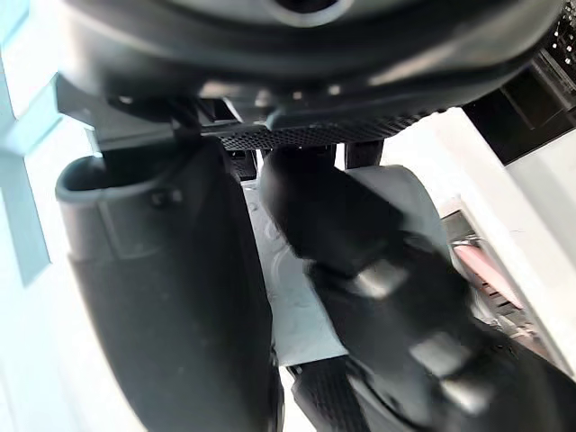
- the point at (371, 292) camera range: 65 millimetres
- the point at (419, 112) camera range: 61 millimetres
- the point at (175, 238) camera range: 49 millimetres
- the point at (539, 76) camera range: 359 millimetres
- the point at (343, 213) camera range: 70 millimetres
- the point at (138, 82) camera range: 45 millimetres
